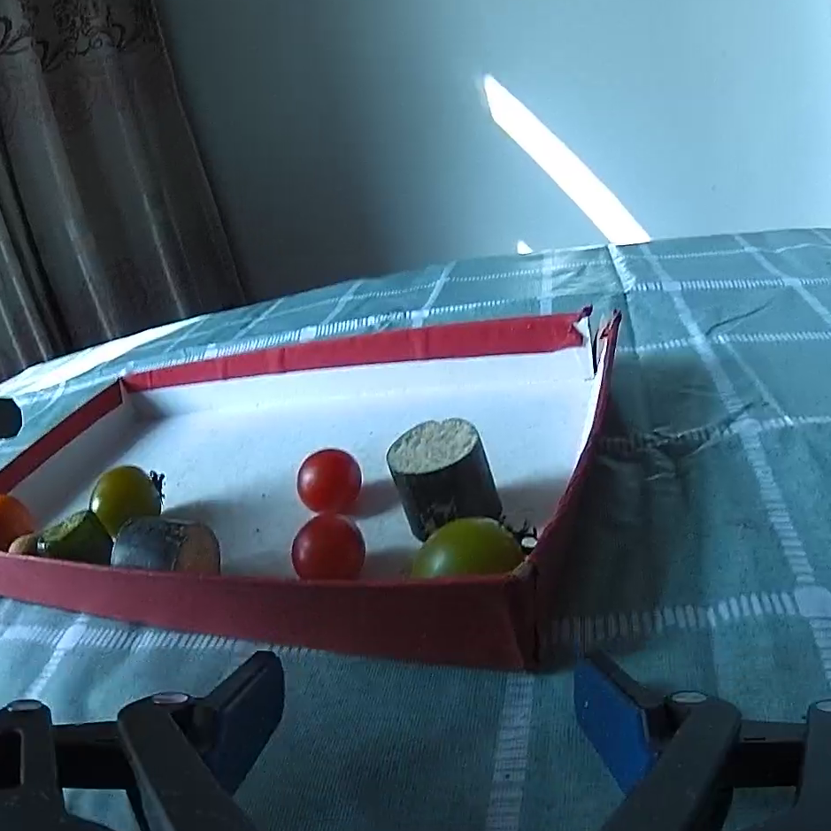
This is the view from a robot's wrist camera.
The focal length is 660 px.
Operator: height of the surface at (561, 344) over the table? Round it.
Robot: 2cm
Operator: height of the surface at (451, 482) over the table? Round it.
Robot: 3cm
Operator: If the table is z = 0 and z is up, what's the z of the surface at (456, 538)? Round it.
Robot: 3cm
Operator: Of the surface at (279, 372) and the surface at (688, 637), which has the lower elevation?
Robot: the surface at (688, 637)
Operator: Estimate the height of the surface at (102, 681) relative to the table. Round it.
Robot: 0cm
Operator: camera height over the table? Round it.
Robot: 14cm
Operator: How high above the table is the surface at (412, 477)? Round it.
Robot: 3cm
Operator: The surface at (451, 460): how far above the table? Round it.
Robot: 3cm
